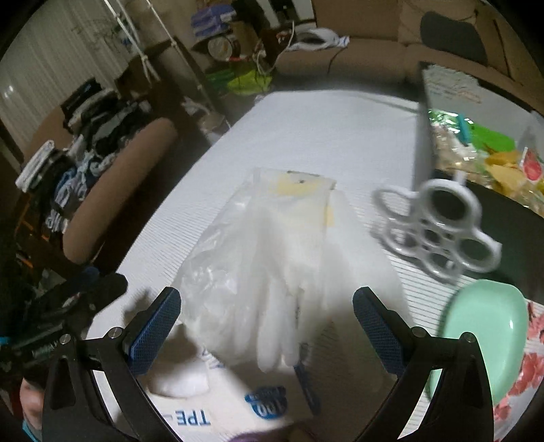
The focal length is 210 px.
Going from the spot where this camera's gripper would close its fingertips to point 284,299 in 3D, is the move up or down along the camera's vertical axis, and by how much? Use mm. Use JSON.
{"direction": "down", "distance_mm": 24}

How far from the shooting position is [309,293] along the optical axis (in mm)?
184

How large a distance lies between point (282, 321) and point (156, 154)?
795 millimetres

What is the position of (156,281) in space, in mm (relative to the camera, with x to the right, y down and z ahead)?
(-164, 82, 269)

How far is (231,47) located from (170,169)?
110.7 cm

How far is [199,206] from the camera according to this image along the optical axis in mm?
323

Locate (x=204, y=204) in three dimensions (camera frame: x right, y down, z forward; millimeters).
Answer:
(-101, -33, 321)

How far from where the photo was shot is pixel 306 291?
18.5 centimetres

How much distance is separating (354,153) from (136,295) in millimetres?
393

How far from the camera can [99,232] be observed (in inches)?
23.25

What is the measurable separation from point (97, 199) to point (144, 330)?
0.782m

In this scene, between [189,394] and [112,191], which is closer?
[189,394]

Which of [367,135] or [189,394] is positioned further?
[367,135]

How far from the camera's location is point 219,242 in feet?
0.687

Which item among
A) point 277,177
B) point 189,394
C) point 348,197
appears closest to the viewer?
point 189,394

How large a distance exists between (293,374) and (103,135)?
988 millimetres

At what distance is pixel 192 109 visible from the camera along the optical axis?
1047 mm

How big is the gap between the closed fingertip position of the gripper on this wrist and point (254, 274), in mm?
52

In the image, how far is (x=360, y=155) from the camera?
0.265m

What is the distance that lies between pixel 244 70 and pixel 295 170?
1.153 metres

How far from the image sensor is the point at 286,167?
300 millimetres

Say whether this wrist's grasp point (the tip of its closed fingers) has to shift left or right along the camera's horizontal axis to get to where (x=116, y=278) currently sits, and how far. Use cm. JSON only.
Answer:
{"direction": "left", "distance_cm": 11.2}

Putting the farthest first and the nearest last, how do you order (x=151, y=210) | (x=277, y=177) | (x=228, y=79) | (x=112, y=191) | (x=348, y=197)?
(x=228, y=79)
(x=151, y=210)
(x=112, y=191)
(x=277, y=177)
(x=348, y=197)

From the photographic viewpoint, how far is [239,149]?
0.372m

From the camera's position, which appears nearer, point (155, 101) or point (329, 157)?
point (329, 157)

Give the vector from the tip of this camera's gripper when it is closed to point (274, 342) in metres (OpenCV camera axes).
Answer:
(0.005, 0.058, 0.022)

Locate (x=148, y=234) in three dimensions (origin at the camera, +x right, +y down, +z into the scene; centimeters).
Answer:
(-21.7, 1.6, 33.7)
